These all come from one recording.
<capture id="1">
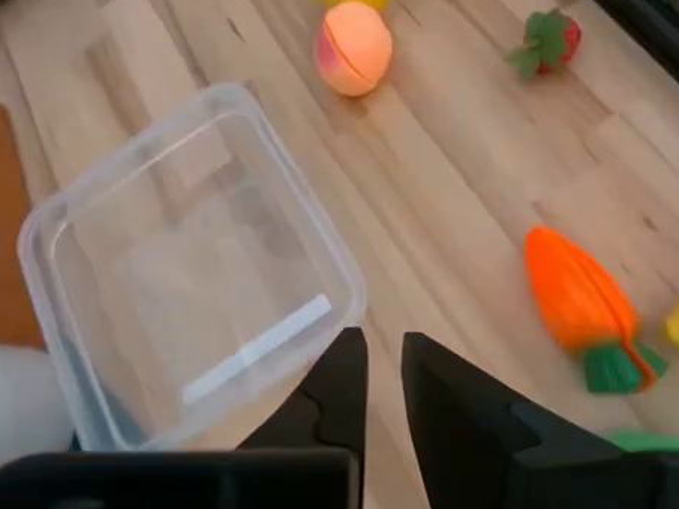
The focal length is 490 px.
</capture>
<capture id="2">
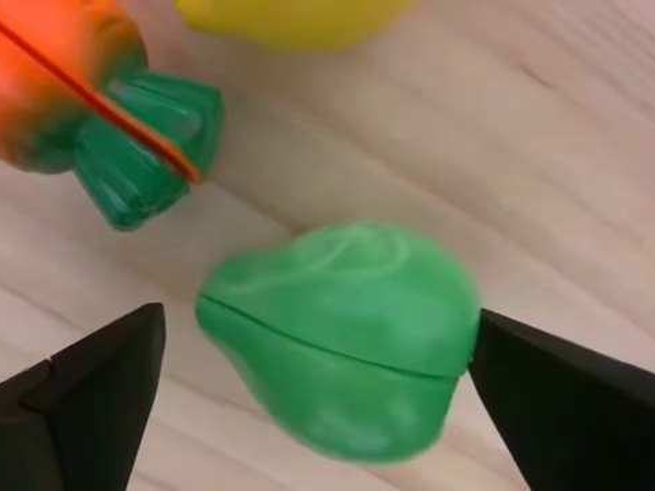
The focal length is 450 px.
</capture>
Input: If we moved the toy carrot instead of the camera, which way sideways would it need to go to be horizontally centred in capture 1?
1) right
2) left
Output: 2
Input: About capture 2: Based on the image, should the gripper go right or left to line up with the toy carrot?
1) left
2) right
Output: 1
